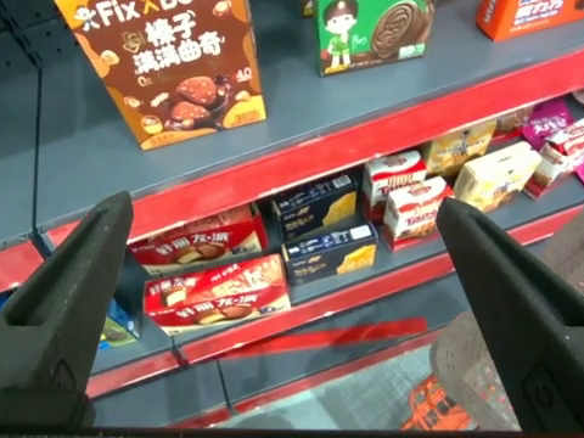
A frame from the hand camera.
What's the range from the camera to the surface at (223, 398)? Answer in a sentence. The depth of the surface at (223, 398) is 104.8 centimetres.
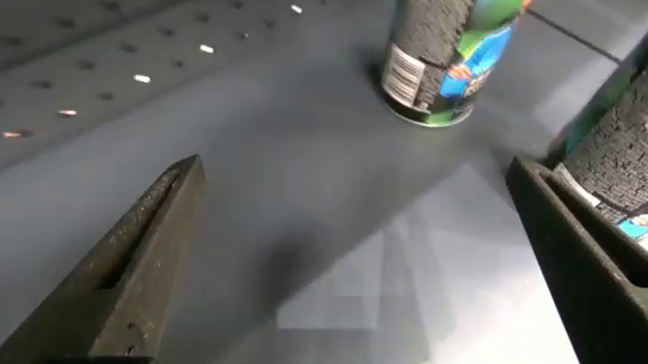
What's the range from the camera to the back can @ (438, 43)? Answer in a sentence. The depth of the back can @ (438, 43) is 22.2 centimetres.
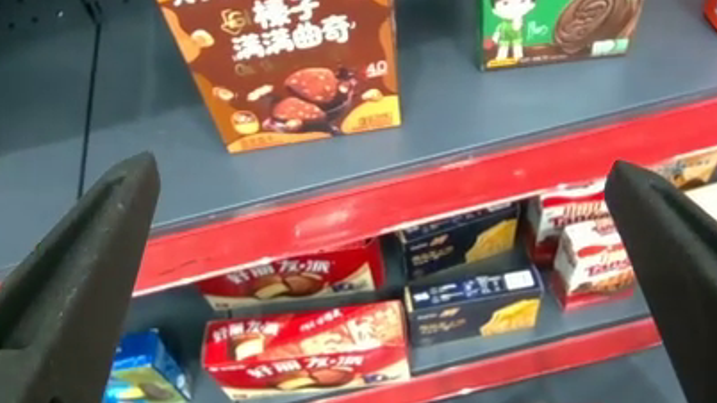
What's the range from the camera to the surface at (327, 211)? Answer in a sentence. The depth of the surface at (327, 211) is 41.6 centimetres.
